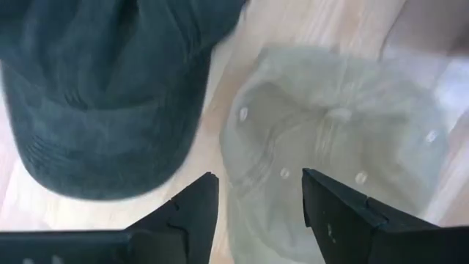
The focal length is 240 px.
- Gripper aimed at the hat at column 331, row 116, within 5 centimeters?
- no
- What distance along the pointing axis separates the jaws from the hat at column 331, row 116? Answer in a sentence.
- The hat at column 331, row 116 lies ahead of the gripper tips, along the gripper axis, by 12.1 centimeters.
